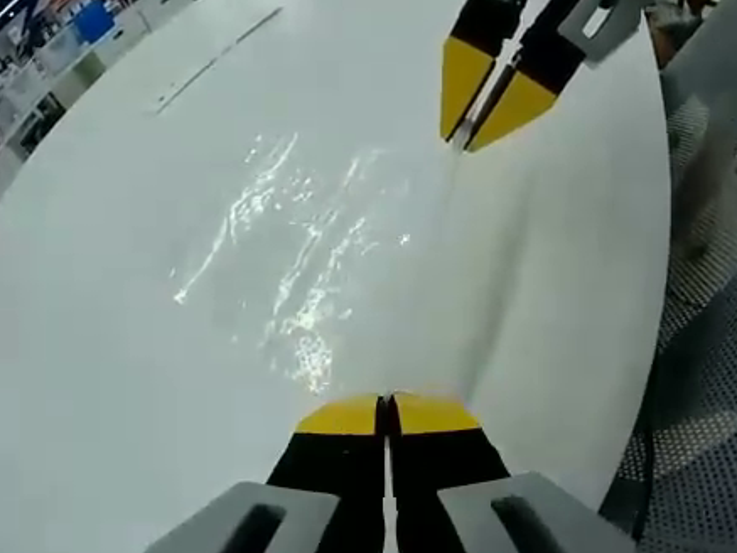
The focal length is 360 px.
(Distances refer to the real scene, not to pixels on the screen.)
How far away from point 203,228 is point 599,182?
12.02 inches

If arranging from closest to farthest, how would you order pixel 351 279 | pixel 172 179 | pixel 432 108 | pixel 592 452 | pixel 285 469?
pixel 285 469, pixel 592 452, pixel 351 279, pixel 432 108, pixel 172 179

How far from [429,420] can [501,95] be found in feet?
0.422

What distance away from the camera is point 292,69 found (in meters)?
0.359

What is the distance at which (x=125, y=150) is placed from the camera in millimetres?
384

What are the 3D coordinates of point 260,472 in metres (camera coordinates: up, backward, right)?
(-0.114, -0.176, -0.061)

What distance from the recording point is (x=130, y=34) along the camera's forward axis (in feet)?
4.985

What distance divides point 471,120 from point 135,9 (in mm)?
2599

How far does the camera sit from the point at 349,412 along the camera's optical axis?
99 mm

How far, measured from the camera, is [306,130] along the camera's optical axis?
295 mm

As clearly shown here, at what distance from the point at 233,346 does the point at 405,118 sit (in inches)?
8.58

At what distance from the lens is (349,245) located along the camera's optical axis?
0.230 metres

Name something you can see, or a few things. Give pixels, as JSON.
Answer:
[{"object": "clear plastic zip bag", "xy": [311, 253]}, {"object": "white table", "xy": [83, 380]}]

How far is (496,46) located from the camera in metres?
0.118

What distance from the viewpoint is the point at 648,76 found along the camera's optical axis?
0.772ft

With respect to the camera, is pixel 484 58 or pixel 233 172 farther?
pixel 233 172

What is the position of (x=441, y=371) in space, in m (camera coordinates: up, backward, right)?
(-0.051, -0.182, 0.038)

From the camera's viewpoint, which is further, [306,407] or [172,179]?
[172,179]
